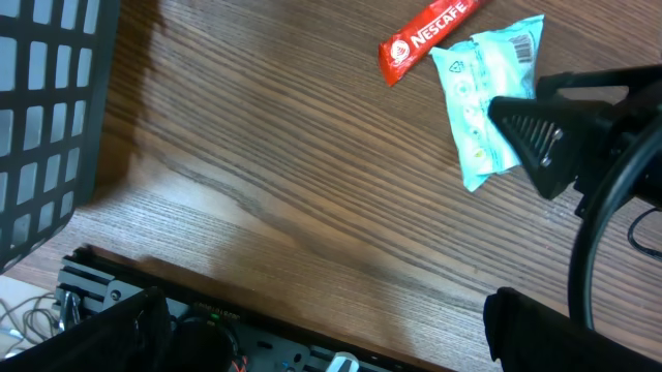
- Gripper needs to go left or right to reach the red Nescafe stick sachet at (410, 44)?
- right
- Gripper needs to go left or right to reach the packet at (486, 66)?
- right
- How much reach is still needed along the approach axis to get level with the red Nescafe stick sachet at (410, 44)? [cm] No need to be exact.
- 22 centimetres
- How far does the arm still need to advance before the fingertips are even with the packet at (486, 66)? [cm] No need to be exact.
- 19 centimetres
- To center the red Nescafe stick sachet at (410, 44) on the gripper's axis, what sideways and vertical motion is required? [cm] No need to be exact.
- 6 centimetres to the right, 6 centimetres up
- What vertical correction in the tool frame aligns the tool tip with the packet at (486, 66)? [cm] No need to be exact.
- 4 centimetres up
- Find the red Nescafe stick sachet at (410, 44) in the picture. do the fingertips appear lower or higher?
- lower
